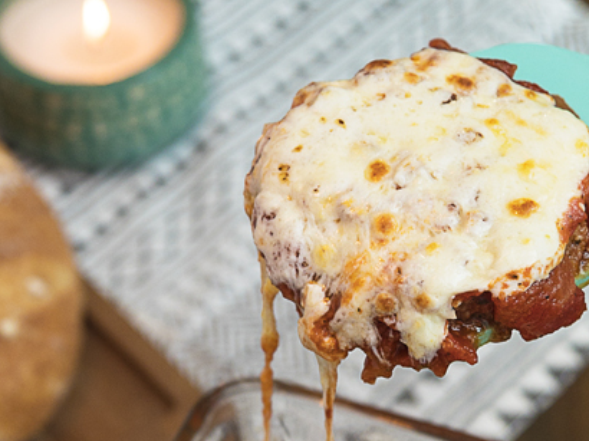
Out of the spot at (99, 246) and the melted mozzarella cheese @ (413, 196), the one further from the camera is the spot at (99, 246).
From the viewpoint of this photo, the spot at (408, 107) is 577 mm away.
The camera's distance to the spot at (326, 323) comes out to 556 mm.
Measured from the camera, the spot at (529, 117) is 574 mm away.
